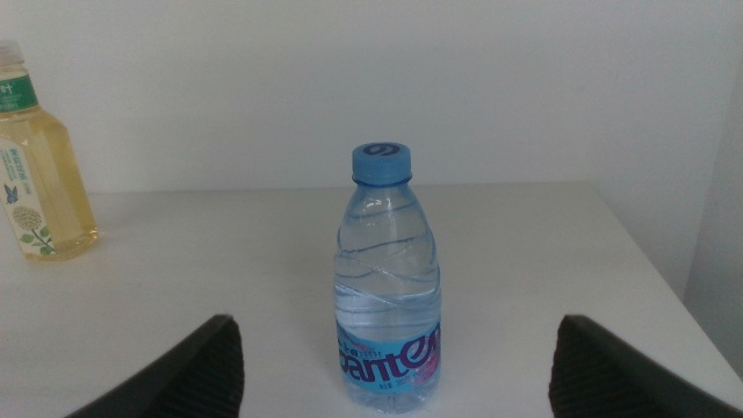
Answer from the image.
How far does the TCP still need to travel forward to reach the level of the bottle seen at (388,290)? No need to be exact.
Around 14 cm
